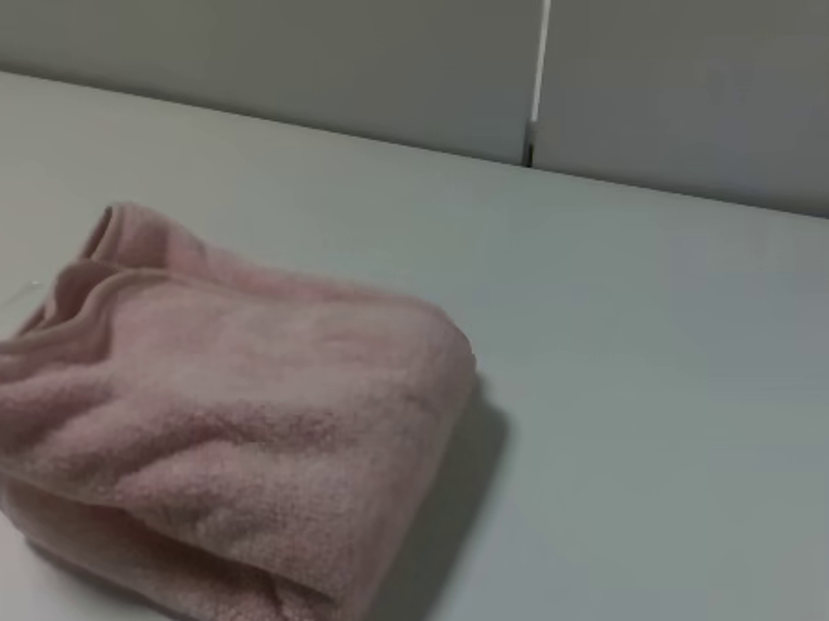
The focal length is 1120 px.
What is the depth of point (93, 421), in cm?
41.2
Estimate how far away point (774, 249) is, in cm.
65.1
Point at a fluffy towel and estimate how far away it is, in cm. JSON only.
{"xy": [210, 428], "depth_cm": 42.1}
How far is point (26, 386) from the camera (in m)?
0.409
